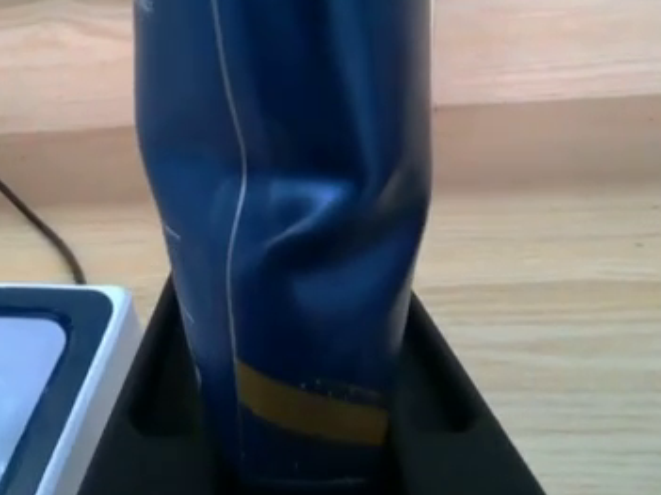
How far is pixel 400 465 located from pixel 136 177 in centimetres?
37.2

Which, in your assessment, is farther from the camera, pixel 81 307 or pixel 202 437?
pixel 81 307

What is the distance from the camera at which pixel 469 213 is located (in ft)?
1.149

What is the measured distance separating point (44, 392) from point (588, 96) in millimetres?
432

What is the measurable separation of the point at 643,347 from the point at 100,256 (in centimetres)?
26.3

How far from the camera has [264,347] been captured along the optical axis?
6.5cm

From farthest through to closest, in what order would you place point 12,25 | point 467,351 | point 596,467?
point 12,25 > point 467,351 > point 596,467

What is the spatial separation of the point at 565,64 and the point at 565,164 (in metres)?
0.106

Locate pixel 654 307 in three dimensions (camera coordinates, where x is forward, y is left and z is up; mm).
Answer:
(281, -133, -26)

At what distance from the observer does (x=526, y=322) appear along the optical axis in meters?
0.275

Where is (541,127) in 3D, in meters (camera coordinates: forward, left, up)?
(0.434, -0.135, 0.078)

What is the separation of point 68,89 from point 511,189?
1.109 feet

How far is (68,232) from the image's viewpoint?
357 millimetres

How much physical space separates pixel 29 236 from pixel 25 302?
200 mm

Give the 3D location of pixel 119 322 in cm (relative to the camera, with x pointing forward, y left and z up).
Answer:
(17.0, 6.1, -2.2)

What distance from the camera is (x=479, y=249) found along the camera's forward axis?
320mm

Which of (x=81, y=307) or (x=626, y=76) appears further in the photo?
(x=626, y=76)

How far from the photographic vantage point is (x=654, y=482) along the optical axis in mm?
209

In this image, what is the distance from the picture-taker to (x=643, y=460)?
0.708ft

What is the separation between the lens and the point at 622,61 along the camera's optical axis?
458 millimetres

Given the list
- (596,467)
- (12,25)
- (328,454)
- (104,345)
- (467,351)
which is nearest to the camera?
(328,454)

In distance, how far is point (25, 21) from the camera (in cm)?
44.1
